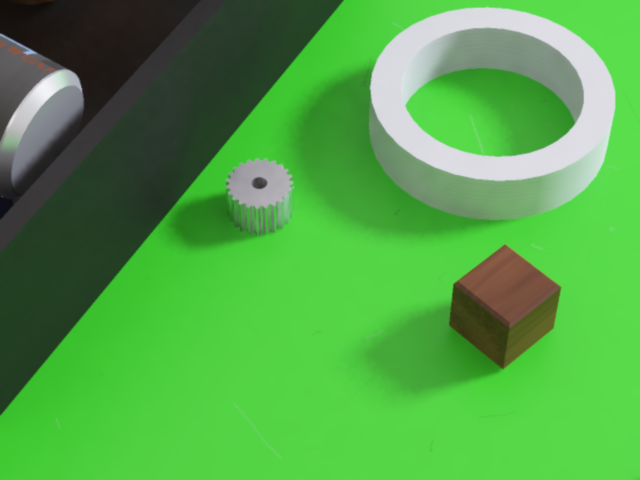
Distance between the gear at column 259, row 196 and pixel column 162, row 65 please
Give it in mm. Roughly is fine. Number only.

69

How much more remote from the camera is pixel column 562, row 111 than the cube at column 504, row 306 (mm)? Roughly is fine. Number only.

104

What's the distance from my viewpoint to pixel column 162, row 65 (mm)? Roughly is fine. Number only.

604

